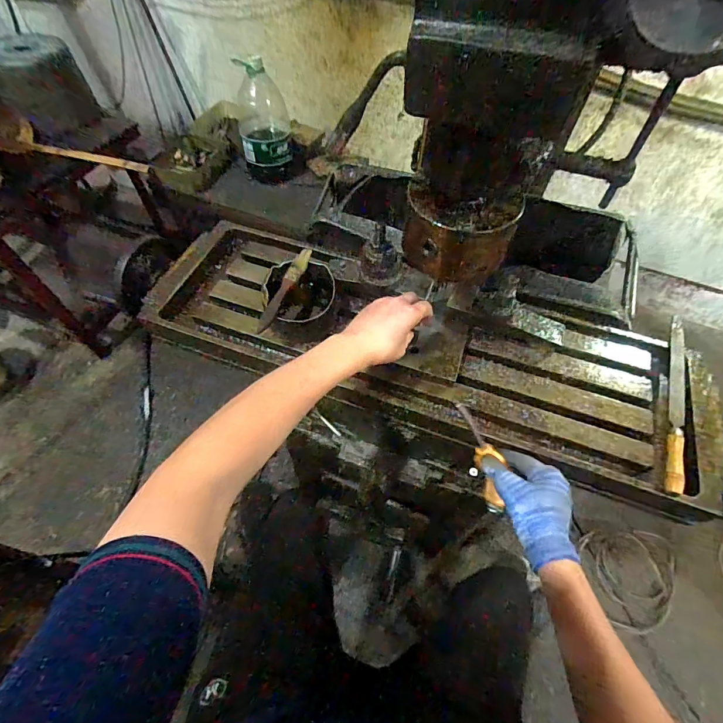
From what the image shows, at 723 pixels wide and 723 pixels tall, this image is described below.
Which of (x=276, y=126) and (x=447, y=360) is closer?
(x=447, y=360)

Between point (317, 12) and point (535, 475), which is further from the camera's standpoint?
point (317, 12)

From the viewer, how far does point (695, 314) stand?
65.85 inches

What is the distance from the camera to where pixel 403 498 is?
643 mm

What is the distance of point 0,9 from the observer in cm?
178.6

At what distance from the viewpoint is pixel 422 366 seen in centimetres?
52.8

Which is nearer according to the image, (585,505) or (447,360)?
(447,360)

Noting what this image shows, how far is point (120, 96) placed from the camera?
70.76 inches

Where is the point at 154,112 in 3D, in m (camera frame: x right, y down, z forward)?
(-0.986, -1.184, 1.849)

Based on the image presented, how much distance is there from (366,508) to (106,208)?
152.1cm

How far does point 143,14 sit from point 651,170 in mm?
2083

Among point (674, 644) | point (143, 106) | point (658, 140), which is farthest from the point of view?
point (143, 106)

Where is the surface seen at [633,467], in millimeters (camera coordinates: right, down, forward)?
(334, 131, 477)

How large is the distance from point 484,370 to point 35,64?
1.477 meters

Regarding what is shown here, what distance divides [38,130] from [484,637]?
1.694 metres

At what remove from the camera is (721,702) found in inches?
42.71

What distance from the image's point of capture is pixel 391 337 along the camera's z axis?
434 mm

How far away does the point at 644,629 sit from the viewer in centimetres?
110.0

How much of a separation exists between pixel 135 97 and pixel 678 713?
9.805ft

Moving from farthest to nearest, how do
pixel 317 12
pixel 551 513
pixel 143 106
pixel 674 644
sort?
pixel 143 106 > pixel 317 12 > pixel 674 644 > pixel 551 513

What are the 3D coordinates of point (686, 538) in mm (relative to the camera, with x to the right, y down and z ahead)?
(976, 531, 1164)

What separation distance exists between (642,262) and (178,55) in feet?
7.124

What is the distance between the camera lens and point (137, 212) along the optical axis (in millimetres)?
1631
